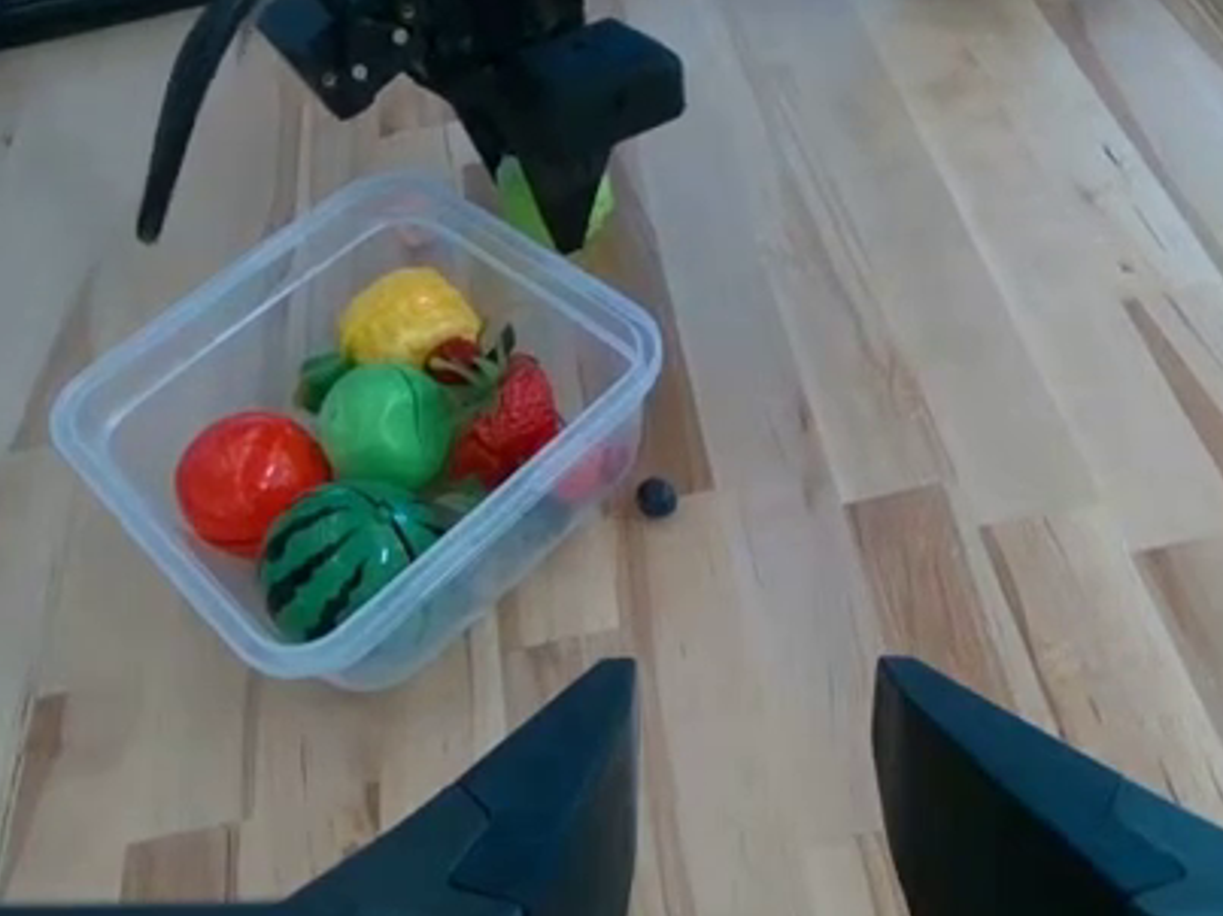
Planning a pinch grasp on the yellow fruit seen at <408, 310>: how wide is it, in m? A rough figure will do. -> roughly 0.05 metres
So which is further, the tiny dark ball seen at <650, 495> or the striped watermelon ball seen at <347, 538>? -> The tiny dark ball is further away.
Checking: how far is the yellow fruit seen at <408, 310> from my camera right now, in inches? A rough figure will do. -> I'd say 15 inches.
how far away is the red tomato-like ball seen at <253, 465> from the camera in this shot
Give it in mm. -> The red tomato-like ball seen at <253, 465> sits about 350 millimetres away.
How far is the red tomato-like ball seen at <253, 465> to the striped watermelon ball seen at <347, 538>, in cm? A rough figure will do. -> Around 6 centimetres, point to point.
